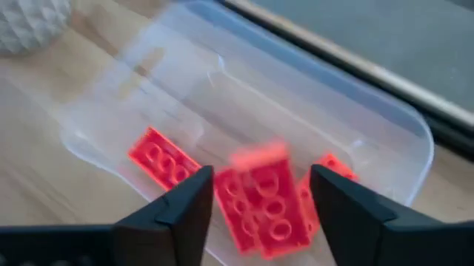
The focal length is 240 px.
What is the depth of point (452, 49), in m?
0.243
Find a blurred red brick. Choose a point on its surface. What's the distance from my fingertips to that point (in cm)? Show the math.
Where the fingertips would meet: at (264, 174), depth ≈ 10.9 cm
Blurred red brick: at (261, 193), depth ≈ 14.8 cm
Ahead = object depth - fingertip depth = 14.8 - 10.9 = 3.9 cm
Right of the fingertips ≈ 0.2 cm
Down from the fingertips ≈ 1.9 cm
Straight-line distance = √(ahead² + right² + down²) = √(3.9² + 0.2² + 1.9²) = 4.3 cm
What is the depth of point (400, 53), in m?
0.246
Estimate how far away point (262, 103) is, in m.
0.238
